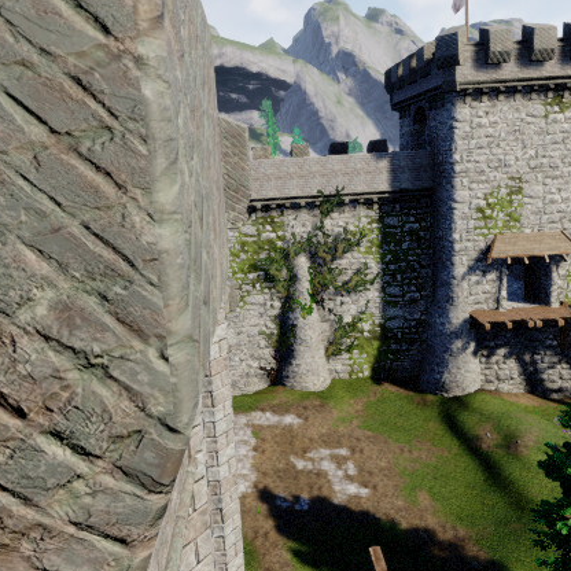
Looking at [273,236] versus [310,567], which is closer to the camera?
[310,567]

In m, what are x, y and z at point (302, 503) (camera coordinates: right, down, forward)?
(0.76, 10.26, 22.79)

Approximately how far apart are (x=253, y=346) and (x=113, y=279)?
105ft

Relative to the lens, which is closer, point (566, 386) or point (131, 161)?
point (131, 161)

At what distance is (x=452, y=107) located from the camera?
26.0 meters

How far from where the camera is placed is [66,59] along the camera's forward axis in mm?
734

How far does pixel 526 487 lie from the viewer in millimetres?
23039

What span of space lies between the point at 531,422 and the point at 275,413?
15101mm

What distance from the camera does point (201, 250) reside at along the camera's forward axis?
115 centimetres

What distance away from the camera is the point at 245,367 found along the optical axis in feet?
108

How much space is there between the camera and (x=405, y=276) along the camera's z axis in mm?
31779

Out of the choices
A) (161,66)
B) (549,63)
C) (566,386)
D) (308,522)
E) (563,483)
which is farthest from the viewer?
(566,386)

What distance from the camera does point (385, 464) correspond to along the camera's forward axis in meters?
25.6

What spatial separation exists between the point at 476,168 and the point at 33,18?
29.8m

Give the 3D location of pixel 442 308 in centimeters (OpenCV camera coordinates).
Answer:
(1029, 129, 2984)

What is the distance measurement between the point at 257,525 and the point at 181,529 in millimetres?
20296

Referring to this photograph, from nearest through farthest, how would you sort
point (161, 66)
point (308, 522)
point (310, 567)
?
point (161, 66) < point (310, 567) < point (308, 522)

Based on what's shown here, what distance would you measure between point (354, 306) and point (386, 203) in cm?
764

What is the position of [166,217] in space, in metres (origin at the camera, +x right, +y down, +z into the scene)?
(-0.23, -0.14, 0.84)

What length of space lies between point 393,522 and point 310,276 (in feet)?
48.4

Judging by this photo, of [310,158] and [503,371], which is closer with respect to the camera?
[310,158]

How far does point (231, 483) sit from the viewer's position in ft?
24.1

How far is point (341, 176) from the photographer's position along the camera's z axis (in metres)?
29.0
